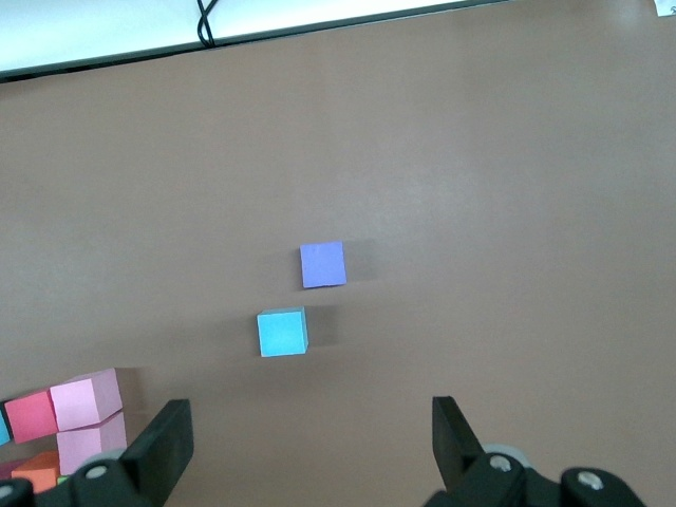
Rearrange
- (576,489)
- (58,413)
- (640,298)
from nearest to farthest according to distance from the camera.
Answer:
(576,489) → (58,413) → (640,298)

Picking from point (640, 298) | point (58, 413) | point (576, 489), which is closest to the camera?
point (576, 489)

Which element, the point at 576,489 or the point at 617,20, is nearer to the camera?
the point at 576,489

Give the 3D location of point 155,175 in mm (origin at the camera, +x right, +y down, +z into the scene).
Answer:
(-282, -122, 622)

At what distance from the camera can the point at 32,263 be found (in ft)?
2.04

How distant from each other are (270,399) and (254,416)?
0.04m

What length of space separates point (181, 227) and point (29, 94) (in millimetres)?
312

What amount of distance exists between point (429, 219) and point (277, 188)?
23.5 cm

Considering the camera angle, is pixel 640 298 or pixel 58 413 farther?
pixel 640 298

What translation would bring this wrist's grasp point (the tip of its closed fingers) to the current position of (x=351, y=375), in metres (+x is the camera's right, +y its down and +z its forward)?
(0.028, 0.123, 0.456)

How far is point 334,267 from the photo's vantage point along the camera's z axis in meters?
0.56

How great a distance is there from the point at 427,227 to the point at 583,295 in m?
0.26

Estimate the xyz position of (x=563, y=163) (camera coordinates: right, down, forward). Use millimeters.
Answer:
(340, -140, 618)

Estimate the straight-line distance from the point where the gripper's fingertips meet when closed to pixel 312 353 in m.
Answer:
0.47

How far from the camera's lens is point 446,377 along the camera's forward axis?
0.62m

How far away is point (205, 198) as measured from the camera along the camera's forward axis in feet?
2.04

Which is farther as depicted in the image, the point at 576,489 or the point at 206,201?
the point at 206,201

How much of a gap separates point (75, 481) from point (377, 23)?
2.213 feet

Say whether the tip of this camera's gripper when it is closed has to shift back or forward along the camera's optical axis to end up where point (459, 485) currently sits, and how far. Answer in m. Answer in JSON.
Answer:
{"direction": "back", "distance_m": 0.068}

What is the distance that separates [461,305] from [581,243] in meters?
0.21

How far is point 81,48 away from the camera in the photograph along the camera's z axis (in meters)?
0.62

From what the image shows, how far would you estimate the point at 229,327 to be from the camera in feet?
2.04

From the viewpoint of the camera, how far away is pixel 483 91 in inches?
24.40

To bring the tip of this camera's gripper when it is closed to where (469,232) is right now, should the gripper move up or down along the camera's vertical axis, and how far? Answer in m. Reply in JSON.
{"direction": "up", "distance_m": 0.094}

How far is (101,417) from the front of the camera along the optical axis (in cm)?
56.6

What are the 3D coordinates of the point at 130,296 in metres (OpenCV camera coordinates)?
(-0.321, 0.063, 0.622)

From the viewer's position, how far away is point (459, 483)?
9.9 cm
